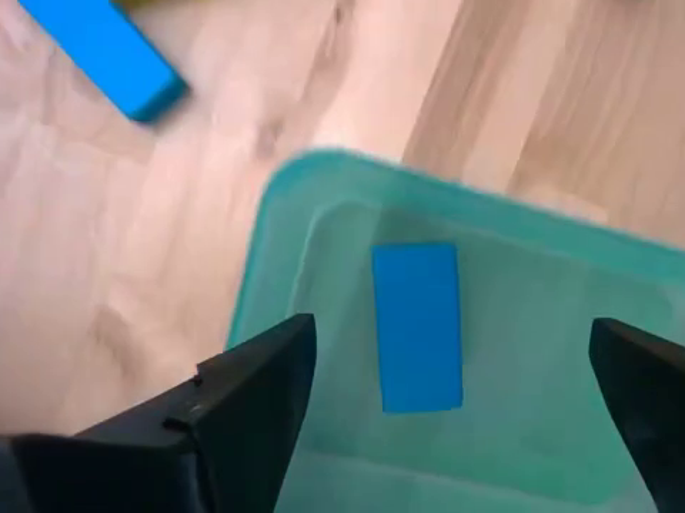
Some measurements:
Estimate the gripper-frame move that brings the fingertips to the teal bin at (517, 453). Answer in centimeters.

right: 3.9 / down: 9.9 / forward: 7.1

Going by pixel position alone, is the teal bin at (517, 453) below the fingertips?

yes

